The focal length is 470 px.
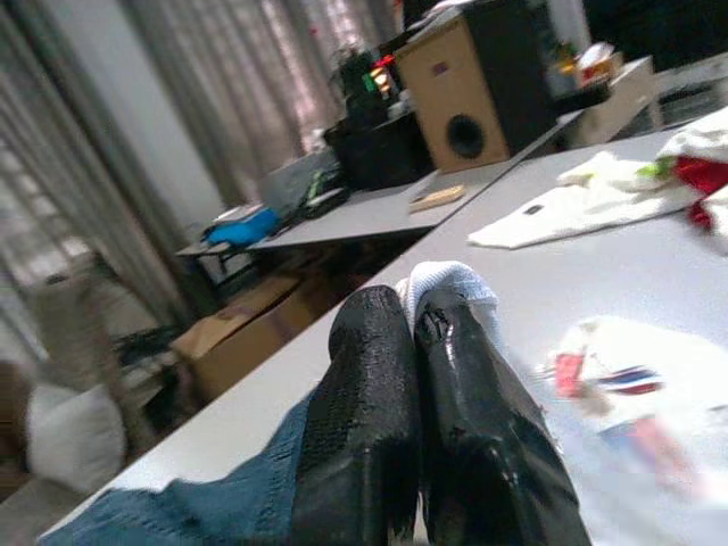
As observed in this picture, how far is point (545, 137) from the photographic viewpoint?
3.660ft

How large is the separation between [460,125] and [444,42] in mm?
189

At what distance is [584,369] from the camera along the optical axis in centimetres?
37.4

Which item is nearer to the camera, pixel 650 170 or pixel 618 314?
pixel 618 314

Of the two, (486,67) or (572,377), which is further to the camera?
(486,67)

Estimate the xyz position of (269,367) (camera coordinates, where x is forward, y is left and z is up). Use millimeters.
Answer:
(657, 138, -131)

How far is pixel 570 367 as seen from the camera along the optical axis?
15.03 inches

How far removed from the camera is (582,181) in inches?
28.51

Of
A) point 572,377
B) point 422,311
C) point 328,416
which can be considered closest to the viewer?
point 328,416

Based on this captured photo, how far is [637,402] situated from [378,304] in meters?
0.317

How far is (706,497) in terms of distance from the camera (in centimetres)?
25.0

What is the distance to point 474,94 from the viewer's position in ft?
3.431

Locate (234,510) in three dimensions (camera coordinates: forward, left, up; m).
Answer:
(0.278, 0.079, -0.141)

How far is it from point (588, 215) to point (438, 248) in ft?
0.810

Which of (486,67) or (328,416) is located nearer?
(328,416)

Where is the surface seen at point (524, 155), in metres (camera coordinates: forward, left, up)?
(1.040, -0.360, 0.273)

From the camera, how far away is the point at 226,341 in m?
1.278

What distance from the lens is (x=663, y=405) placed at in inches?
12.28

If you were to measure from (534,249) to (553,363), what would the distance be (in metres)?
0.253

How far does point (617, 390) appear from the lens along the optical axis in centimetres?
34.0

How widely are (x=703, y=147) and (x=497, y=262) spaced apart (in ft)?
0.854

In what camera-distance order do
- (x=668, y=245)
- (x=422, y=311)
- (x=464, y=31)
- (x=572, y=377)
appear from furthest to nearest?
(x=464, y=31), (x=668, y=245), (x=572, y=377), (x=422, y=311)
